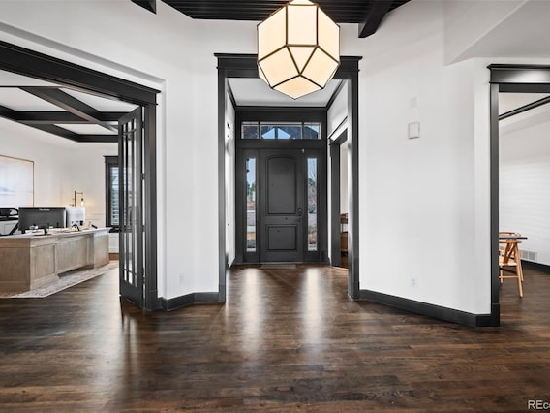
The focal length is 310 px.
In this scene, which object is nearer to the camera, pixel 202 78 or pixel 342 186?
pixel 202 78

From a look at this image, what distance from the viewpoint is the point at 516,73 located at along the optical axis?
316 centimetres

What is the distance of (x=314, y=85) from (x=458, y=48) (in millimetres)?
1747

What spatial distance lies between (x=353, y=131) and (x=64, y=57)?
3285 millimetres

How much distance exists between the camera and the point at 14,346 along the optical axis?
9.12 feet

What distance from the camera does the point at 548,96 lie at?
194 inches

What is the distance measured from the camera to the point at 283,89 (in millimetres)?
2624

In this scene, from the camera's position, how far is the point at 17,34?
265 cm

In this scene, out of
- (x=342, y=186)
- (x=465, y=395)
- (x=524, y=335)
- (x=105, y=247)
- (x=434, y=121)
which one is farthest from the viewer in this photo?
(x=342, y=186)

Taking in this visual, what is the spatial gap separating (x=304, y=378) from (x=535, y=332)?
243cm

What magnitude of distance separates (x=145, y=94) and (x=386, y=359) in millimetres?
3708

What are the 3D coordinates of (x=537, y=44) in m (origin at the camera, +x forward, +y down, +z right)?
(2.83, -1.53, 2.48)

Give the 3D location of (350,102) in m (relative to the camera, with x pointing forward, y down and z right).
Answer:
(4.11, -1.41, 1.02)

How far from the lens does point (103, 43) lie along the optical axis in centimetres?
312

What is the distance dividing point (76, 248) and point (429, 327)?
5.97 m

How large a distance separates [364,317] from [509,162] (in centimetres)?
542

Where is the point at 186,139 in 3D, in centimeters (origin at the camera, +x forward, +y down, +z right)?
(381, -84, -110)

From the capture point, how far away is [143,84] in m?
3.59

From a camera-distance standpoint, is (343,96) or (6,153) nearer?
(343,96)

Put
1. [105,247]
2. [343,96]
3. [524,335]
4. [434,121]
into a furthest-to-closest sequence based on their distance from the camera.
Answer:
1. [105,247]
2. [343,96]
3. [434,121]
4. [524,335]

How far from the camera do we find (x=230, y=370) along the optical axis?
230cm

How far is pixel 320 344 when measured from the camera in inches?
107
